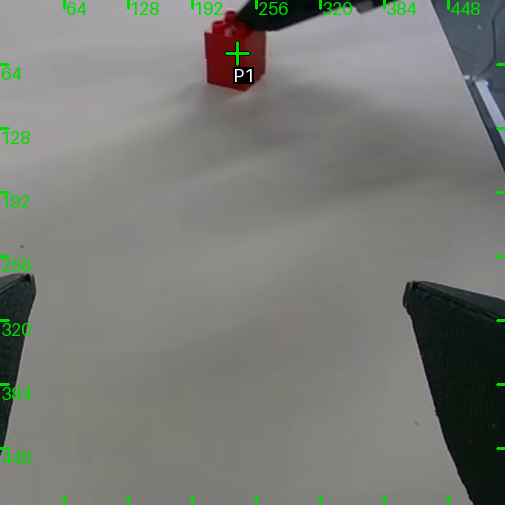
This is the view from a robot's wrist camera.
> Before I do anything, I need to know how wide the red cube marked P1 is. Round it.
About 4 cm.
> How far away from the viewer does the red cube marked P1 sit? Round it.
Estimated at 38 cm.
